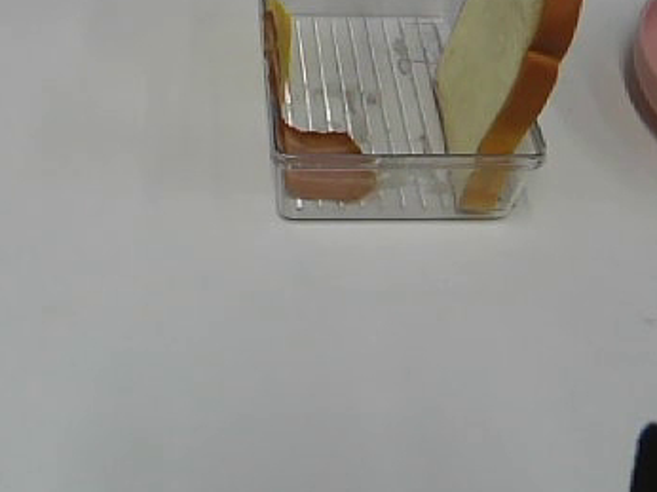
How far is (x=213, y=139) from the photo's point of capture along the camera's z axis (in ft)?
1.677

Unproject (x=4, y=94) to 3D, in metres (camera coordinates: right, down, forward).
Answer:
(-0.182, -0.085, 0.515)

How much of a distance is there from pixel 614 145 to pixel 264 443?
278mm

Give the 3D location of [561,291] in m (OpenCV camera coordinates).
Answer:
(0.112, 0.022, 0.468)

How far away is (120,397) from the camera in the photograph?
39.7cm

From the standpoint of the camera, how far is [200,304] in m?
0.435

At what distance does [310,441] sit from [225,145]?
0.186m

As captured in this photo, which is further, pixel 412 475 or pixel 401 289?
pixel 401 289

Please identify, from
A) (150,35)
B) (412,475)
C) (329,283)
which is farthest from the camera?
(150,35)

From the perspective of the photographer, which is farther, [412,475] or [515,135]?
[515,135]

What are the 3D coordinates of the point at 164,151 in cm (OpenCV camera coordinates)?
(-8.9, -5.1, 50.1)

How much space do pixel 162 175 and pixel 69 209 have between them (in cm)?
5.3

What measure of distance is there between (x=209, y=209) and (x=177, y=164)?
0.037 metres

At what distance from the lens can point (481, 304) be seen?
0.456 meters

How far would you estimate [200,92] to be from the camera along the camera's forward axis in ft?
1.756

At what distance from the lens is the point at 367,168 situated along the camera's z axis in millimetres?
457

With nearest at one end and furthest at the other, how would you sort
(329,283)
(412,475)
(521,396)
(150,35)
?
(412,475), (521,396), (329,283), (150,35)

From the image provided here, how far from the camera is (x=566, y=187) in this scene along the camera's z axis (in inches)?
20.39

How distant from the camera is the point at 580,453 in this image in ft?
1.339

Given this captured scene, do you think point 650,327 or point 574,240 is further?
point 574,240

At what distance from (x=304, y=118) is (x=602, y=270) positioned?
179 millimetres

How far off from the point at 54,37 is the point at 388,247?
0.244 meters

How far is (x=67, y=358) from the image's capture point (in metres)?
0.407
